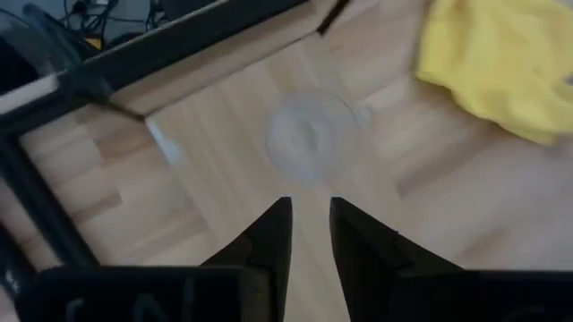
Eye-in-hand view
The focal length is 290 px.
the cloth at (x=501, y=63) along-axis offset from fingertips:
0.280 meters
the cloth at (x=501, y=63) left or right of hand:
right
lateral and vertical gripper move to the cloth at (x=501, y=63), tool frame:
0.252 meters to the right, 0.052 meters up
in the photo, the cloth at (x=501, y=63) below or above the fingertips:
above
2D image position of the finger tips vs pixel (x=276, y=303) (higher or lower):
higher
